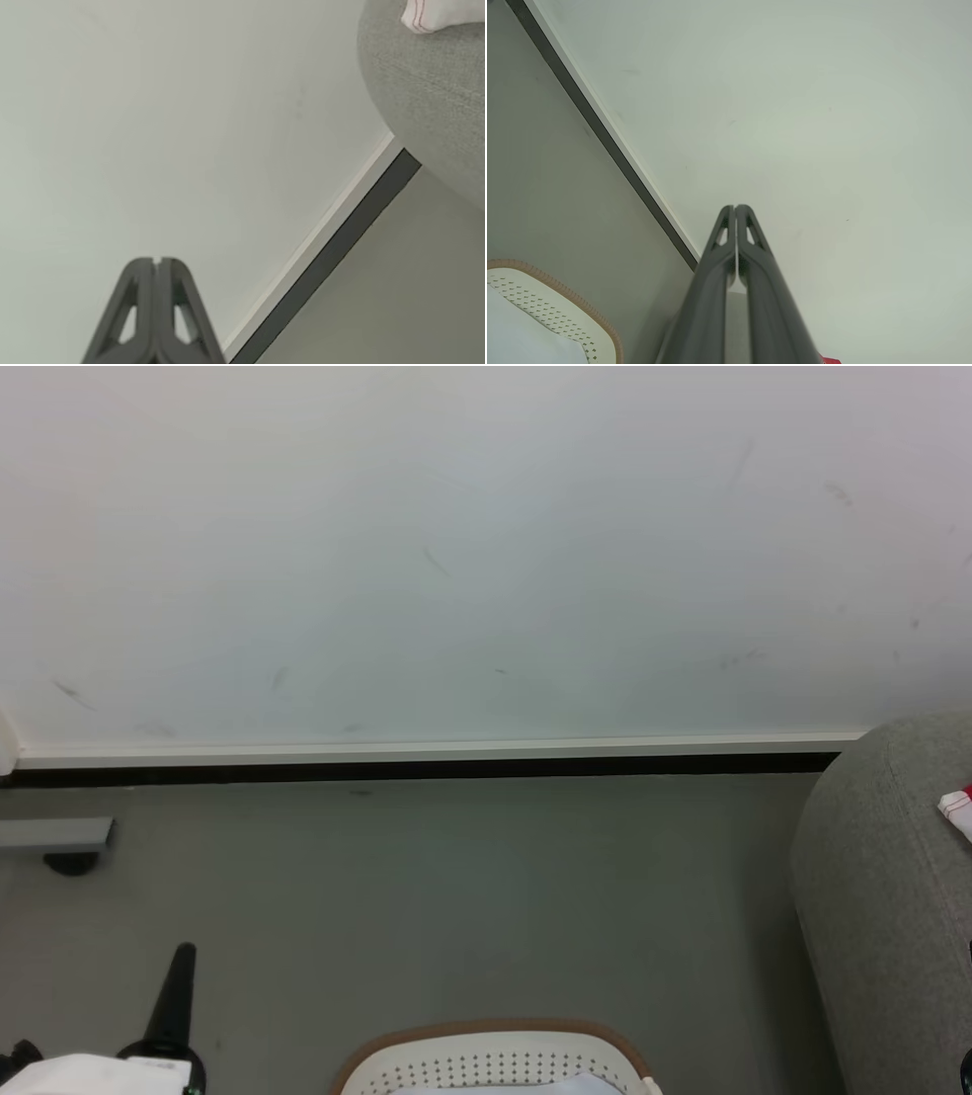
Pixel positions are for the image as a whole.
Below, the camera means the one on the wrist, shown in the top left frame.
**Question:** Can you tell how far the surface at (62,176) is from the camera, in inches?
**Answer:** The camera sees the surface at (62,176) at a depth of 25.3 in.

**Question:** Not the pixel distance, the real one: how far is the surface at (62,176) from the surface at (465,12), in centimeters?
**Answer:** The 3D distance between the surface at (62,176) and the surface at (465,12) comes to 50.0 cm.

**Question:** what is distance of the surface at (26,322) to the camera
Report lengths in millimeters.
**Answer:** The z-distance from the camera to the surface at (26,322) is 715 mm.

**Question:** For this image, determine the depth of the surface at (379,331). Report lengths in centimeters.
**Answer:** From where the picture was taken, the surface at (379,331) is about 68.9 cm away.

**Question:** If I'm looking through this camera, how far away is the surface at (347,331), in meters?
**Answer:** The camera is separated from the surface at (347,331) by 0.734 m.

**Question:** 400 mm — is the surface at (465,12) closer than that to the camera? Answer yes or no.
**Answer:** Yes.

